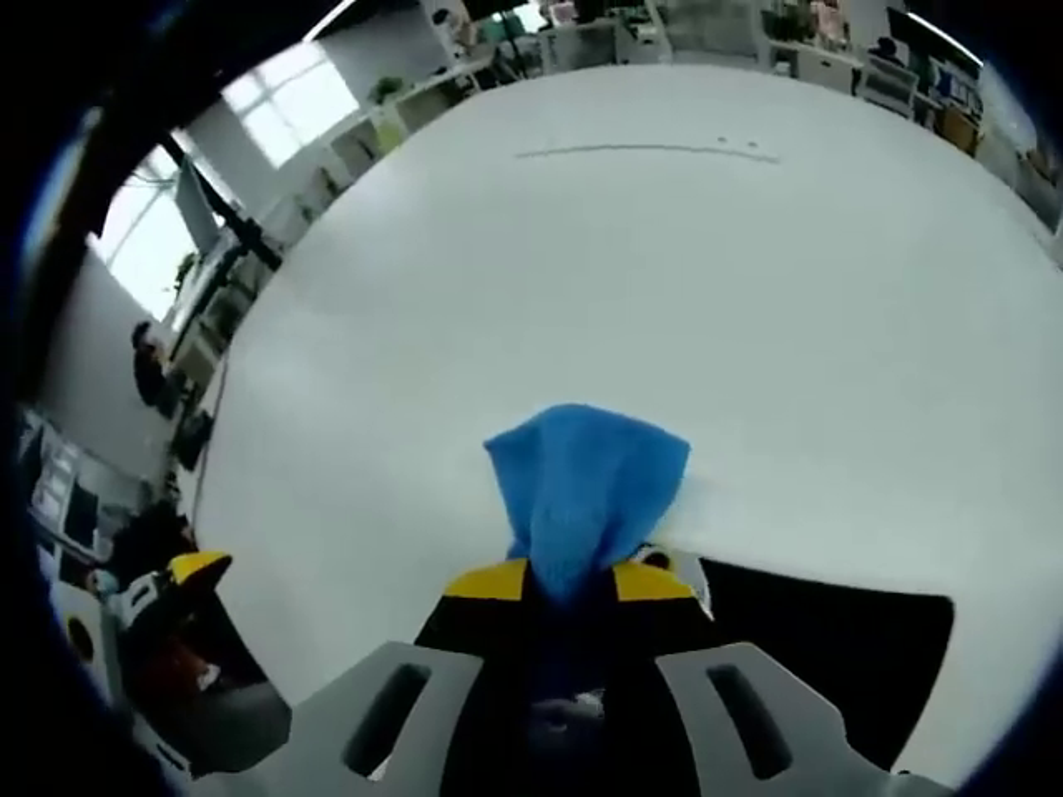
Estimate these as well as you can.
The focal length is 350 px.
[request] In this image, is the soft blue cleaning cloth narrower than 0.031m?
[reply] no
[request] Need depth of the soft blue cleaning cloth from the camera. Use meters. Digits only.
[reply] 0.107
